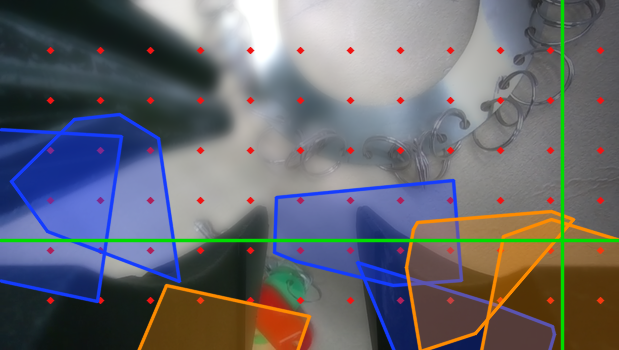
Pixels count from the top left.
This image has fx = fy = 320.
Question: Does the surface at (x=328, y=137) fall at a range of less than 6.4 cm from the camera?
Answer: No

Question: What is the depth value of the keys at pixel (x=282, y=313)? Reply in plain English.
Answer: The camera is 16.0 cm from the keys at pixel (x=282, y=313).

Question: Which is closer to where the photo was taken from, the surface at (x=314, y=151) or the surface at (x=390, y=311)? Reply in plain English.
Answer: Should be the surface at (x=390, y=311).

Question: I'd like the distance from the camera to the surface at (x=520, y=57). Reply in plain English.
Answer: 13.5 cm.

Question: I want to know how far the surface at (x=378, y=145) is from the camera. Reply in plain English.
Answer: The camera is 14.7 cm from the surface at (x=378, y=145).

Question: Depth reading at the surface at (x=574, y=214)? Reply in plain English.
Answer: It's roughly 14.3 cm from the lens.

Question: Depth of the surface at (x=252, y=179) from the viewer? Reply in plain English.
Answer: The surface at (x=252, y=179) sits about 15.9 cm away.

